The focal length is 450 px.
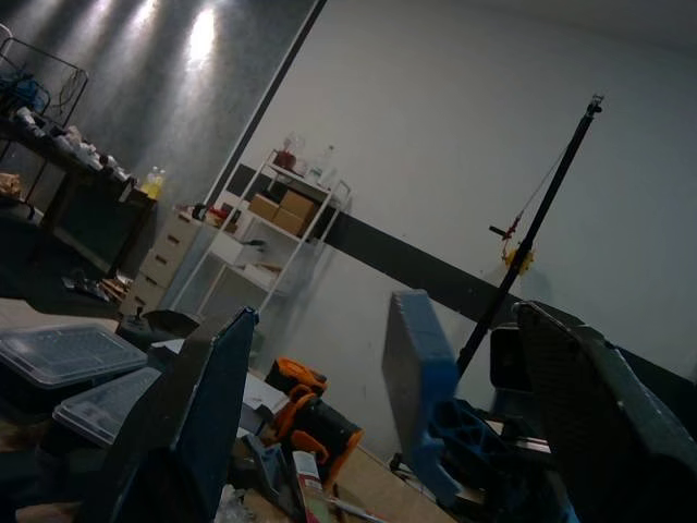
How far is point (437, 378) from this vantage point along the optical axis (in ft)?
0.47

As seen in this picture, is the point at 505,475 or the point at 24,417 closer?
the point at 505,475

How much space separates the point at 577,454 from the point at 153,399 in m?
0.08

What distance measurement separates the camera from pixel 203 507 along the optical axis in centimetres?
7.2

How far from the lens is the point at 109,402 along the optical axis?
15.92 inches

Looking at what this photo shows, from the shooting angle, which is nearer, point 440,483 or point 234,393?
point 234,393

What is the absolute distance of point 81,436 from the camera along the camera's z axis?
14.16 inches

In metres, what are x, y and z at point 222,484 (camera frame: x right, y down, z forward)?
(-0.024, 0.042, 0.081)

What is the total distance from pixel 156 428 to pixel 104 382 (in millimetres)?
466

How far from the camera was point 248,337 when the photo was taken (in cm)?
10.3

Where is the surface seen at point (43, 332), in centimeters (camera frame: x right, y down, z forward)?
(-32.6, 7.9, 46.3)

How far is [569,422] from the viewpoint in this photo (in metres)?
0.09

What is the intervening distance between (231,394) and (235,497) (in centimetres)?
37.8

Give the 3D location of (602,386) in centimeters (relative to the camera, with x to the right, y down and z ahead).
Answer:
(4.2, 2.2, 7.5)

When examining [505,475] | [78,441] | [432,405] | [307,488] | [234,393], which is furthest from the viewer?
[307,488]

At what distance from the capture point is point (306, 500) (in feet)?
1.47

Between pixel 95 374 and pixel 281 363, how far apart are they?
0.927 ft

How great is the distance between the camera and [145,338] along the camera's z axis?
61.7 cm

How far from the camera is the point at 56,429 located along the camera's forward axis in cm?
36.4

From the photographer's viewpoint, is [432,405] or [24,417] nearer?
[432,405]

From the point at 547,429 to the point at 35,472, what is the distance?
0.30m

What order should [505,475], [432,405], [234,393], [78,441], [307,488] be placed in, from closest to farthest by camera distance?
[234,393] → [432,405] → [505,475] → [78,441] → [307,488]
